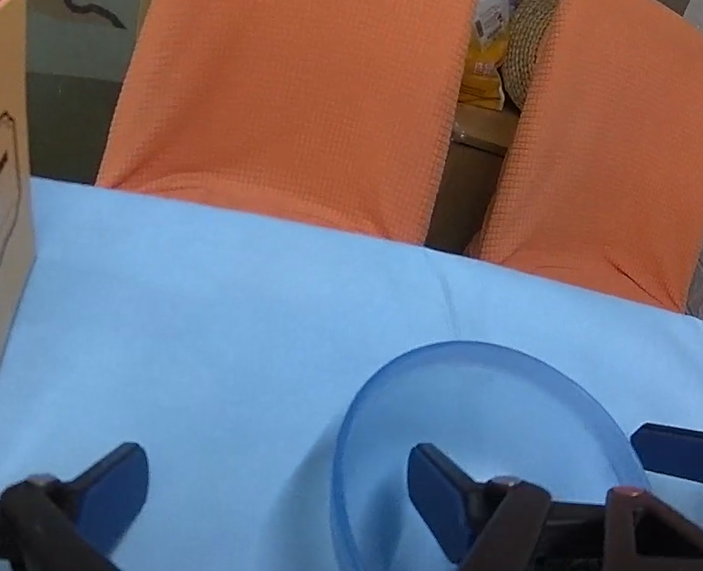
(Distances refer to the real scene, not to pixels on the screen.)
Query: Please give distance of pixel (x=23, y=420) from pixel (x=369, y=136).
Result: Roughly 0.523 m.
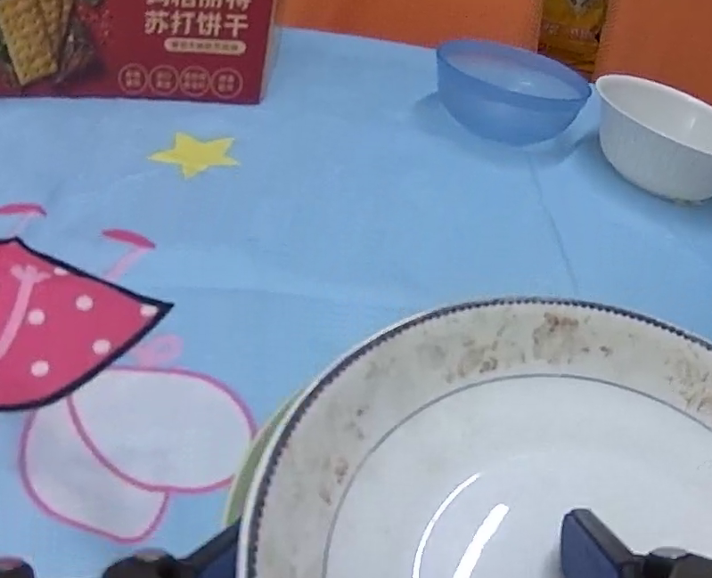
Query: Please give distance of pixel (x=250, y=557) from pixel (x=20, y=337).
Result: Roughly 0.148 m.
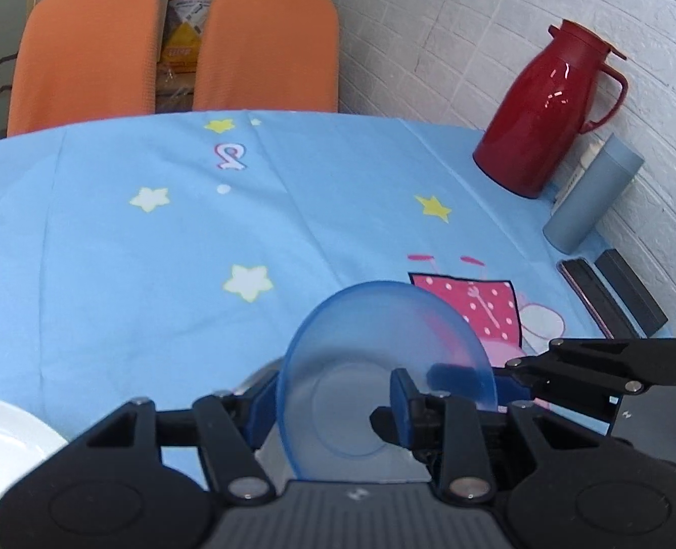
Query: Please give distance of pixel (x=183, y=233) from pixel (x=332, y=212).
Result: Roughly 0.147 m.
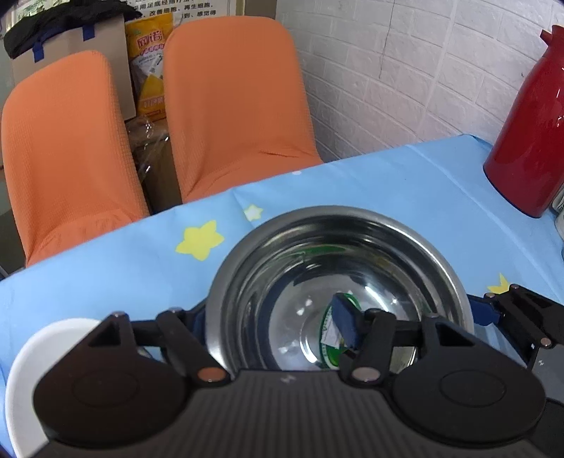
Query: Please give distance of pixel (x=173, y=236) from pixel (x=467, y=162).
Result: Roughly 0.411 m.
